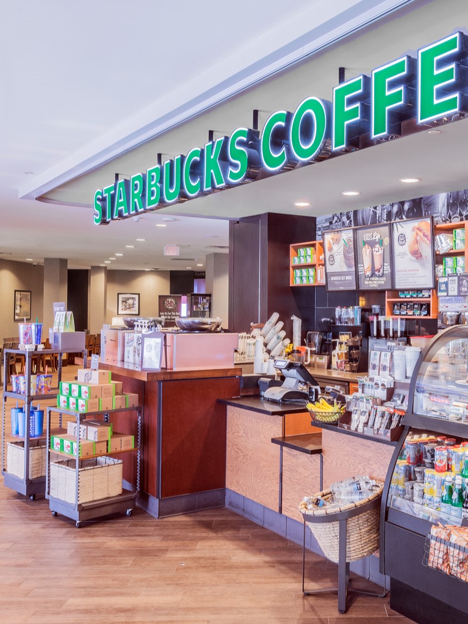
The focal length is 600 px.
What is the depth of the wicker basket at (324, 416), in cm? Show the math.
Endpoints: (309, 412), (345, 413)
True size ≈ 24.0 cm
Size in pixels = √((345 − 309)² + (413 − 412)²) = 36 px
Depth = focal length × true size ÷ size in pixels = 600 × 24.0 ÷ 36 = 400.0 cm
